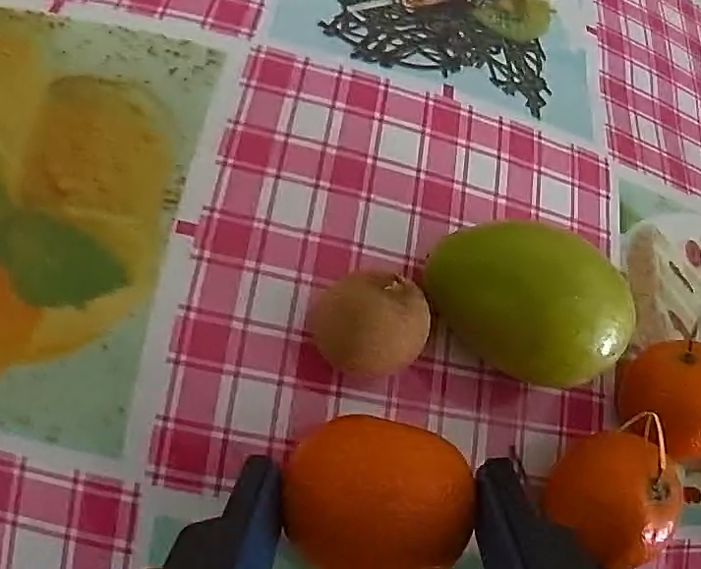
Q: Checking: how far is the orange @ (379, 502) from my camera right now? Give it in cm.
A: 10.3 cm.
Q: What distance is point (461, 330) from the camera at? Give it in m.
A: 0.141 m.
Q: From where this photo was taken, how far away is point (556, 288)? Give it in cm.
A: 13.1 cm.
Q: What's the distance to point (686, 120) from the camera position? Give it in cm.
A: 21.6 cm.
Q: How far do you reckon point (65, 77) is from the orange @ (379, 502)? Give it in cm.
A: 13.5 cm.
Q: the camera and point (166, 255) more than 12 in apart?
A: No.
